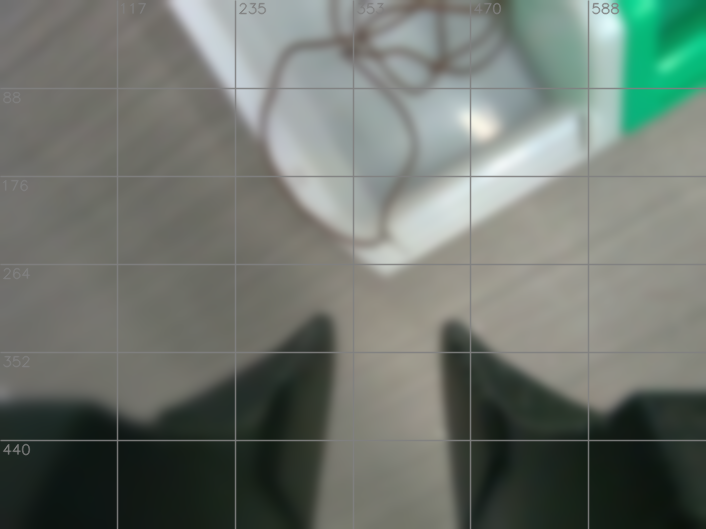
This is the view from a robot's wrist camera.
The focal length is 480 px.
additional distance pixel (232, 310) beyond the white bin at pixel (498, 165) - 83 mm
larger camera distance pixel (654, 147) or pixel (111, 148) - pixel (111, 148)
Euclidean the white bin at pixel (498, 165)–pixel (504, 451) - 151 mm
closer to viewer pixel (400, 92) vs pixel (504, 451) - pixel (504, 451)
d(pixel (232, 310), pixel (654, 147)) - 236 mm
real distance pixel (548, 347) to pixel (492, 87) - 140 mm
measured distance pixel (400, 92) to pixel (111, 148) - 153 mm
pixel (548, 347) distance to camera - 253 mm
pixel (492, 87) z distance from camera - 223 mm
